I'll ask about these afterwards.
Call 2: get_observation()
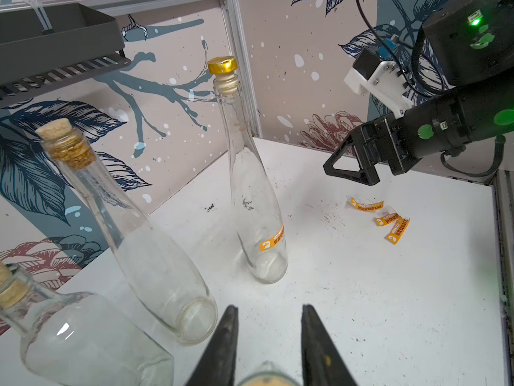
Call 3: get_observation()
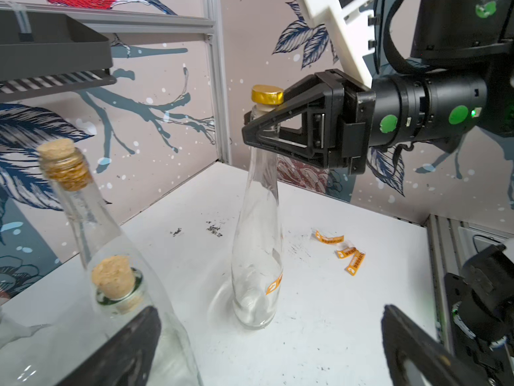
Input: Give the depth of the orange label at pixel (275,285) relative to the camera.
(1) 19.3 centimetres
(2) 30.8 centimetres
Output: (2)
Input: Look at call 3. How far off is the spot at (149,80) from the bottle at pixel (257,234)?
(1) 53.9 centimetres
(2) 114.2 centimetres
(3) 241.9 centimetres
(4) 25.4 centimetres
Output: (1)
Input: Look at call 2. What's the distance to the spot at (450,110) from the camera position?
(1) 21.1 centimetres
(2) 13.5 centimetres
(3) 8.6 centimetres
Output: (1)
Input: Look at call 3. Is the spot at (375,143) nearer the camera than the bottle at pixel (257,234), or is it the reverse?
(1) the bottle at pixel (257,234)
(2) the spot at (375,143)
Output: (2)
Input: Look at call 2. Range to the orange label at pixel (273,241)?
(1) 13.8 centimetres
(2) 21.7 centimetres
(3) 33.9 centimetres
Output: (3)
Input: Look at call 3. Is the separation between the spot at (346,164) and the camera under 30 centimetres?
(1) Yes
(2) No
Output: (1)
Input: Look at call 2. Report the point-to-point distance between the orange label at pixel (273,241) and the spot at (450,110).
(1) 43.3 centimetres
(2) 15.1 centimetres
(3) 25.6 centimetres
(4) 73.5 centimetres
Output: (3)
